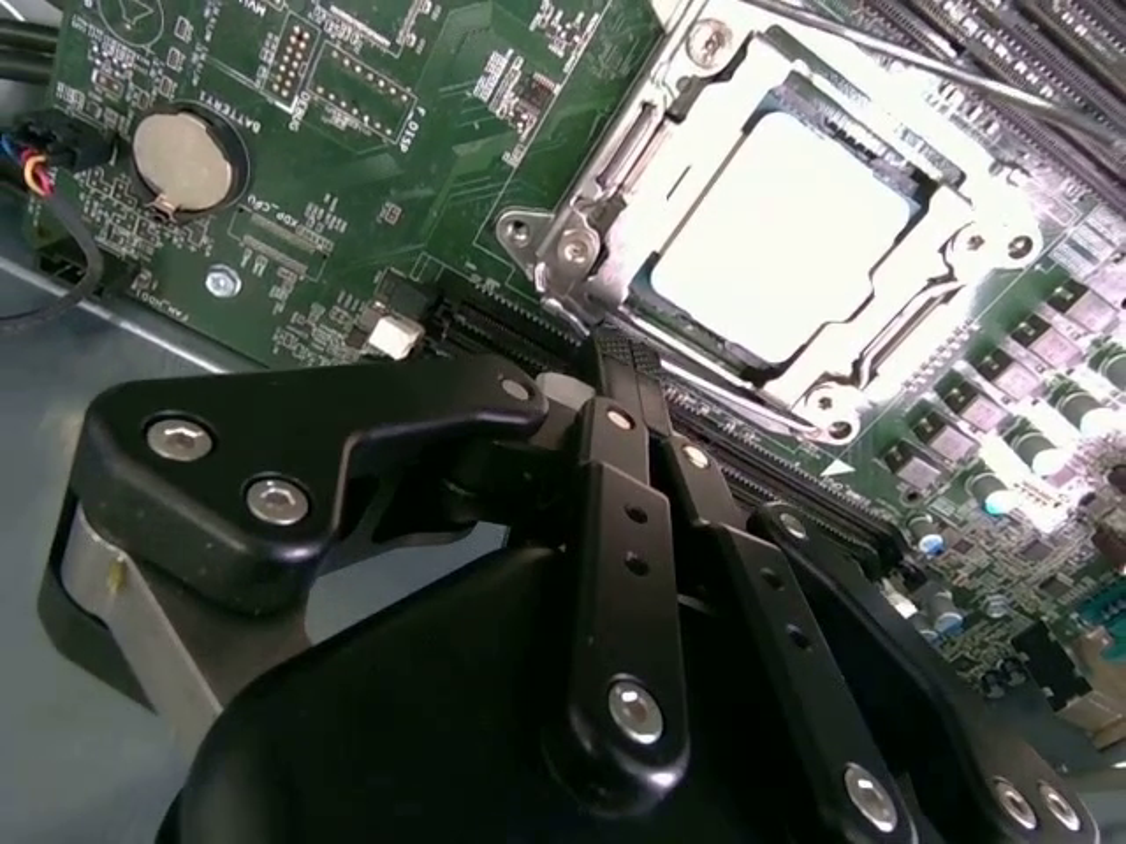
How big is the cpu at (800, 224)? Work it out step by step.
Physical size ≈ 4.3 cm
Opposite edges: (722, 334), (849, 157)
Apparent size = √((849 - 722)² + (334 - 157)²) = 218 px
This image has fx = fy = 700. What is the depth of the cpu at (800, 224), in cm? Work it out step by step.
Distance = focal length × physical size / apparent size = 700 × 4.3 / 218 = 13.8 cm
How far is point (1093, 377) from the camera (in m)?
0.166
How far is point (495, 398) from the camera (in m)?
0.107
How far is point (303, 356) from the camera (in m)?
0.171
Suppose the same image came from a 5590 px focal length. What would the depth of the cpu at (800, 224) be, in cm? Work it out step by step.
Distance = focal length × physical size / apparent size = 5590 × 4.3 / 218 = 110.3 cm
